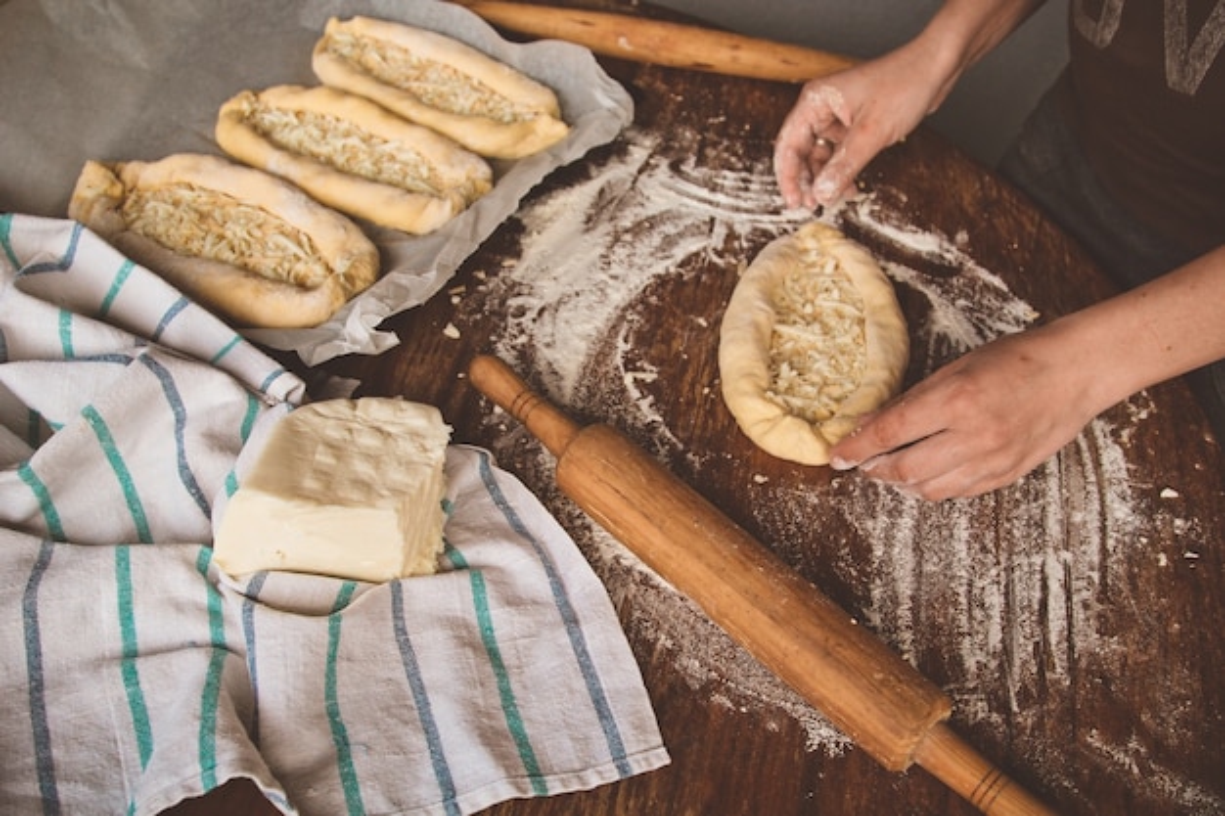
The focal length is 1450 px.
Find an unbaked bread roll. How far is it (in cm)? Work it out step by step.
Position in the image: (229, 235)
Edge pixels: (77, 184), (370, 282)
Apparent size = √((370 − 77)² + (282 − 184)²) = 309 px
Physical size ≈ 18.5 cm
Distance = focal length × physical size ÷ apparent size = 1450 × 18.5 ÷ 309 = 86.8 cm
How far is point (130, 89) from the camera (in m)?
0.943
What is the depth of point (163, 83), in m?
0.955
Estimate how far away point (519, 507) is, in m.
0.744
